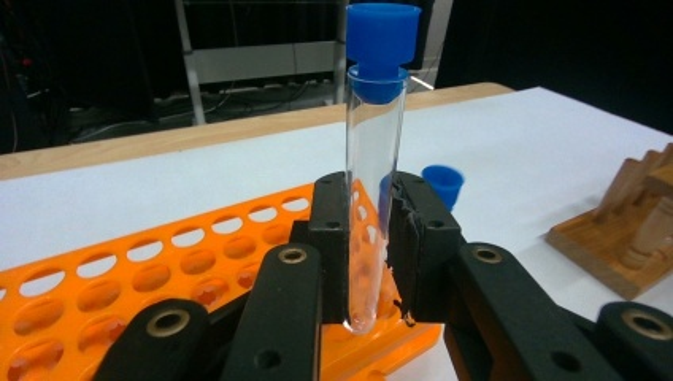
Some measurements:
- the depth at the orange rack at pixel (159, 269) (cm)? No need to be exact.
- 18 centimeters
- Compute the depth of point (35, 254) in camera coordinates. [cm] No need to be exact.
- 24 centimeters
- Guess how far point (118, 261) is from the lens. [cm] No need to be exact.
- 18 centimeters
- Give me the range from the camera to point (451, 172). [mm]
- 138 millimeters
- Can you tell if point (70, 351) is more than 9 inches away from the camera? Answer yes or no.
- no
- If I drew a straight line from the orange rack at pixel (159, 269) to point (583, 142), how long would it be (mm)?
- 496 millimeters
